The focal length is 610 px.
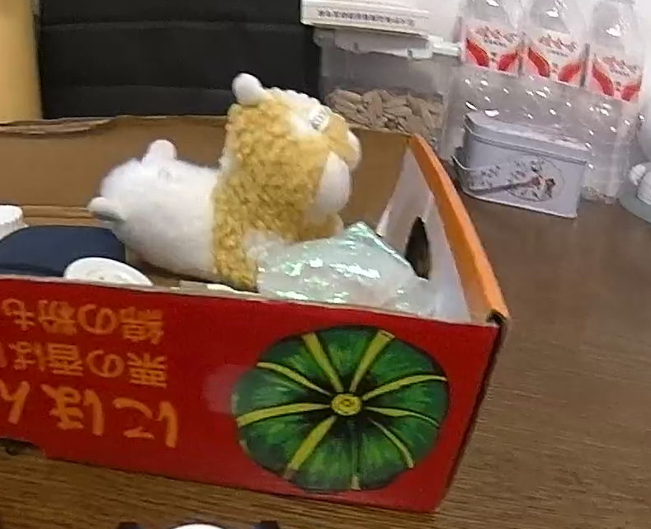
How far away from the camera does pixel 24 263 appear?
0.834ft

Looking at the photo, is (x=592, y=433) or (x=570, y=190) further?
(x=570, y=190)

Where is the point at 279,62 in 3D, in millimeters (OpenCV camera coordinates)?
(-33, -175, 509)

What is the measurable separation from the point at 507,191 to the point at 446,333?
1.257 ft

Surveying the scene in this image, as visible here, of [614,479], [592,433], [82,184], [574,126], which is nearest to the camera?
[614,479]

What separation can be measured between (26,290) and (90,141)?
0.239m

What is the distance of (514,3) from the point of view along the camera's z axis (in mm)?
542

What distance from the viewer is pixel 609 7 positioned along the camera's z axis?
1.730 feet

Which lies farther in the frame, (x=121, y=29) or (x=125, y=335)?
(x=121, y=29)

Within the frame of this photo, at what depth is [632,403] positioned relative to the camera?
10.18 inches

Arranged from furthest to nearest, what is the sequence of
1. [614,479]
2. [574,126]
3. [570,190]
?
[574,126], [570,190], [614,479]

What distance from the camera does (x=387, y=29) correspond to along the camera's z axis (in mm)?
451

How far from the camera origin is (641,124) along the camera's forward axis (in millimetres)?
554

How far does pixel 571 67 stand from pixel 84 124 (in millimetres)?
434

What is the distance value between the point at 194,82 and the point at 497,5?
0.976 feet

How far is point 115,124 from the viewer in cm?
35.8

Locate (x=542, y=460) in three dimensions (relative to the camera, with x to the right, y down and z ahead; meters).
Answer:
(0.085, 0.069, 0.215)

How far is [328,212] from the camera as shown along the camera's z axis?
10.09 inches

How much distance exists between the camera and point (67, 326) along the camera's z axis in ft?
0.508

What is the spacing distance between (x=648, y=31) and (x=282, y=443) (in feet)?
1.992

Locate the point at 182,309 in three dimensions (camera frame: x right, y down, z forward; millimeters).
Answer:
(-36, 11, 151)

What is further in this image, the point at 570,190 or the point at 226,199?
the point at 570,190

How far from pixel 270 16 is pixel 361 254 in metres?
0.351
